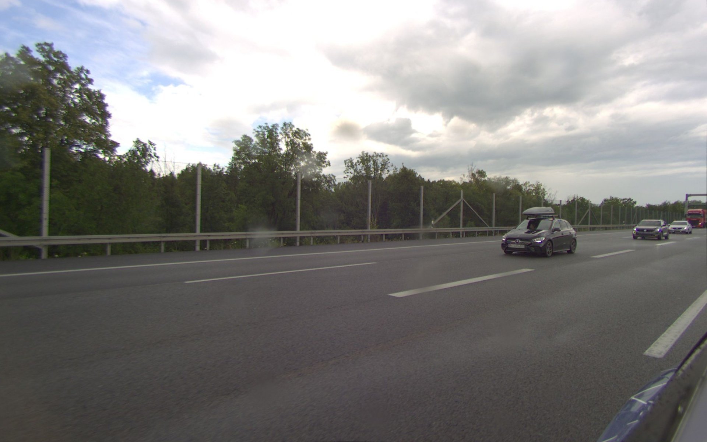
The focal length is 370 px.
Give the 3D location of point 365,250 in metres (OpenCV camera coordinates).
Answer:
(0.76, 1.44, 16.26)

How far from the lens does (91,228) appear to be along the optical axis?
93.2 feet

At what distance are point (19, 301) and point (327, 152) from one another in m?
41.6

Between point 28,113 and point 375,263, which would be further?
point 28,113

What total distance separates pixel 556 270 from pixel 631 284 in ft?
6.89

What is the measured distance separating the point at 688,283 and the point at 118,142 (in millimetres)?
44227

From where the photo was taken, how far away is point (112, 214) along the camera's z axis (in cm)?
3159

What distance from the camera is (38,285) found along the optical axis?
25.7ft

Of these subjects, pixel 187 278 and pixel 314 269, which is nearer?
pixel 187 278

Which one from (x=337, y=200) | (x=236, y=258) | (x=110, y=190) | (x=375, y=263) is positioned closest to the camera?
(x=375, y=263)

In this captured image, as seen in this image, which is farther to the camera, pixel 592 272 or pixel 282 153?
pixel 282 153

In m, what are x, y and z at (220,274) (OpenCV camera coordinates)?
(-3.26, 1.40, 9.32)

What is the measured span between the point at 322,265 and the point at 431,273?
3.31 metres

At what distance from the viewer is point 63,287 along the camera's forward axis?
24.3 ft

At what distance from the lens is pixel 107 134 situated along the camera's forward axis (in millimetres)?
35764

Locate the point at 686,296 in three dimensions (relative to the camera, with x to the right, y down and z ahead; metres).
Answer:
(6.48, 1.47, 7.01)

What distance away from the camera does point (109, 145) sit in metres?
36.7

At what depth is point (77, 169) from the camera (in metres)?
33.6

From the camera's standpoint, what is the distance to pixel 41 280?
826 centimetres

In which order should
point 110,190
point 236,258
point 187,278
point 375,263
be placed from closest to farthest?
point 187,278 → point 375,263 → point 236,258 → point 110,190

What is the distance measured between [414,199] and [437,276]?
53328mm

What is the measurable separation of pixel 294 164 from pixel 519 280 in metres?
38.9

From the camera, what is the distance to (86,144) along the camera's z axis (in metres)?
35.8
